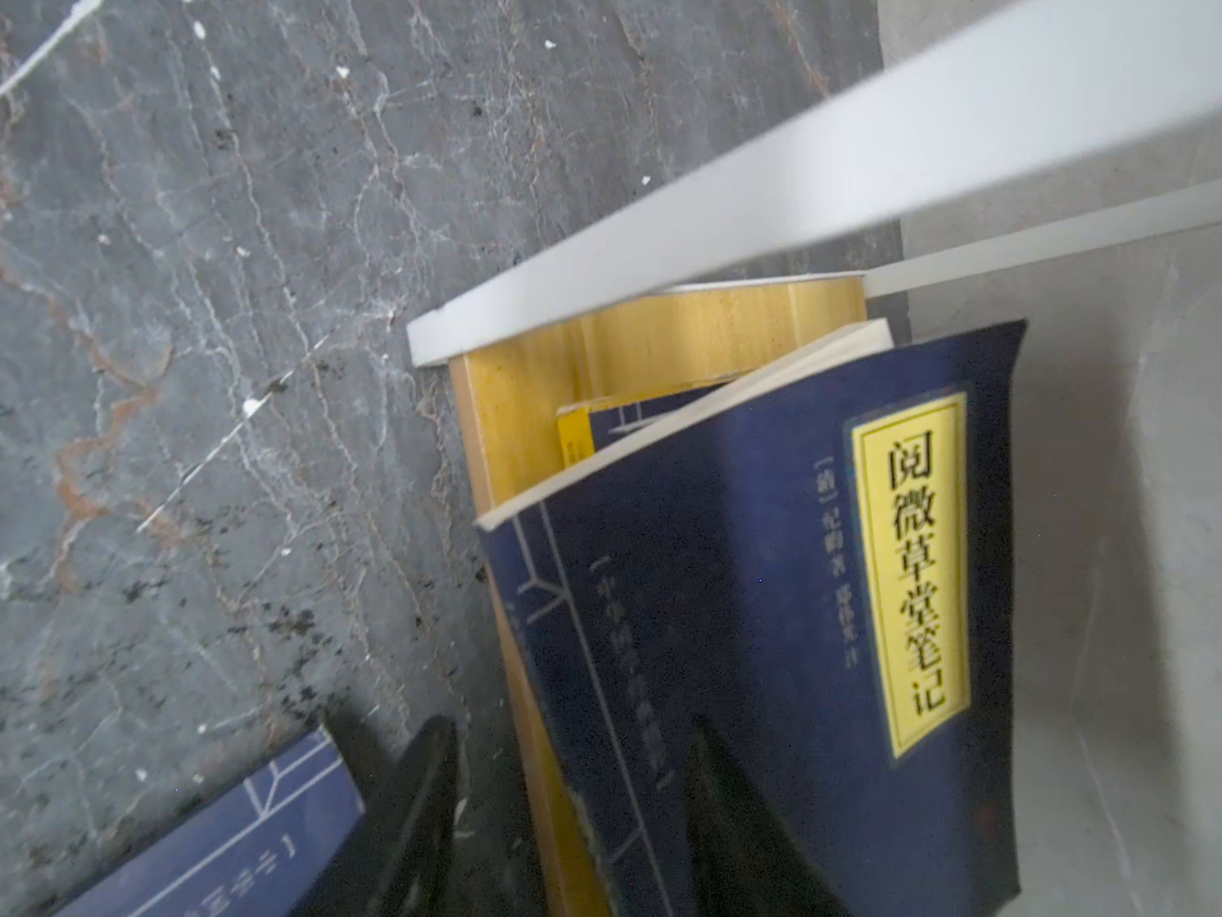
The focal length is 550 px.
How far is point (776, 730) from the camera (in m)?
0.130
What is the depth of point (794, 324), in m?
0.215
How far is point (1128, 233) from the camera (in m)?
0.181
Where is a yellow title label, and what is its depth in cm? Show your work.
Pixel: (909, 447)
Edge pixels: (908, 408), (913, 745)
Span in pixels = √((913 − 908)² + (745 − 408)²) = 337 px
Physical span ≈ 9.0 cm
Distance = focal length × physical span ÷ span in pixels = 550 × 9.0 ÷ 337 = 14.7 cm
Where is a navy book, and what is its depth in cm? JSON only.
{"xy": [756, 574], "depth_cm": 12.5}
